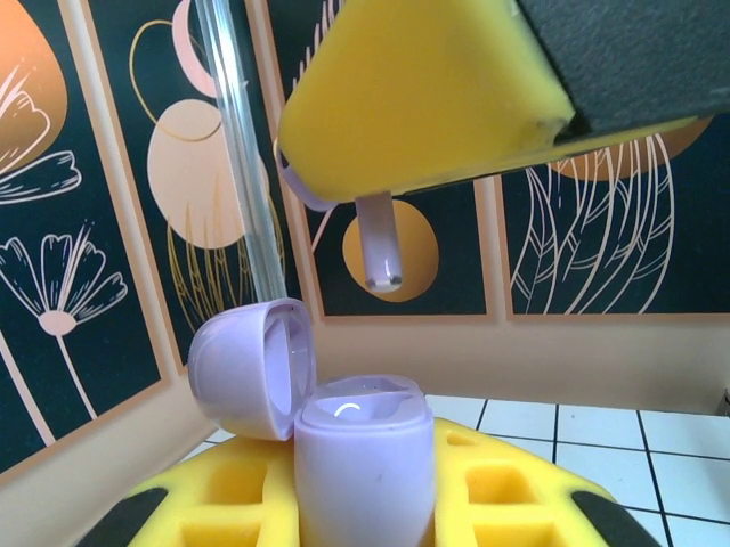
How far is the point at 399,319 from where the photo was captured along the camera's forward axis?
31.84 inches

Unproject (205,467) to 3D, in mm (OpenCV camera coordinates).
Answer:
(-23, 28, 67)

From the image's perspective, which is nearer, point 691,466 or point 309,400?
point 309,400

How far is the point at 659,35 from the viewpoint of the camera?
0.174 ft

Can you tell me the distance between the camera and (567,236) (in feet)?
2.16

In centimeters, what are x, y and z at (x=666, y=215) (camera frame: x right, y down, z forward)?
(40.7, -8.1, 59.8)

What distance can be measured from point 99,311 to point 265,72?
0.48 m

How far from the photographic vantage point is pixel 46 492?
520 mm

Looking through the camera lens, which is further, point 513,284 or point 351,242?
point 351,242

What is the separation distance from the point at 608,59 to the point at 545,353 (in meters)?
0.72

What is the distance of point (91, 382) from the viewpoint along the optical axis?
576 mm

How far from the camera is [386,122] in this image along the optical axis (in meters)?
0.06

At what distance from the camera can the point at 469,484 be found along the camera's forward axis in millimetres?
67

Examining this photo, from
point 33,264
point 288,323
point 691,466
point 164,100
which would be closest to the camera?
point 288,323

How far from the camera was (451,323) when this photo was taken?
2.522 feet

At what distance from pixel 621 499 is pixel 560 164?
1.400 feet

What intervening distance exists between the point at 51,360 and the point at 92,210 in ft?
0.64
